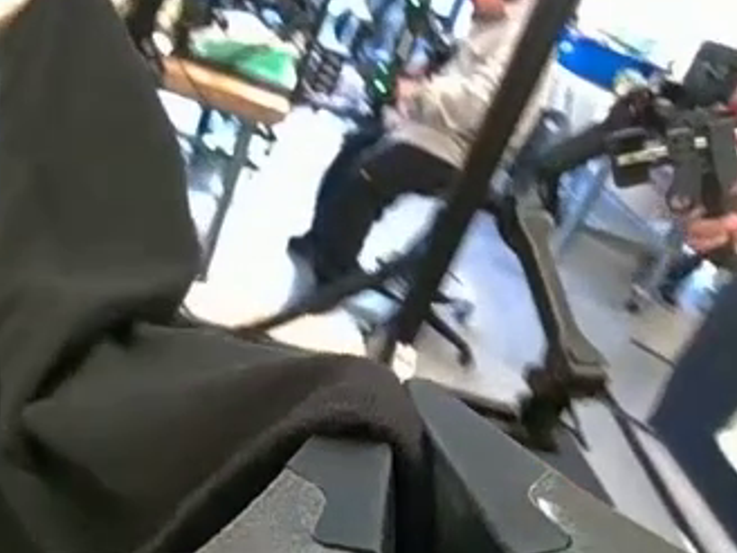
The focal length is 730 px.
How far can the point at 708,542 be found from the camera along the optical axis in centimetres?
252.6

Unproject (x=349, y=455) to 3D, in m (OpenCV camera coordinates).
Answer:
(-0.002, 0.019, 0.079)

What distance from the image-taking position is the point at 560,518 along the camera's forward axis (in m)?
0.065

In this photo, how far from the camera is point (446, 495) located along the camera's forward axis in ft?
0.256

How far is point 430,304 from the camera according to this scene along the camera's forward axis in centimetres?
94.9

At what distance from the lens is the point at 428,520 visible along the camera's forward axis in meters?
0.087

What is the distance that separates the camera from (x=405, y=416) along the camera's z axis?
0.090m

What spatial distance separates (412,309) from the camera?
0.944 meters

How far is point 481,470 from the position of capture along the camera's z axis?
0.074 m

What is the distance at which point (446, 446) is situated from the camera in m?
0.081
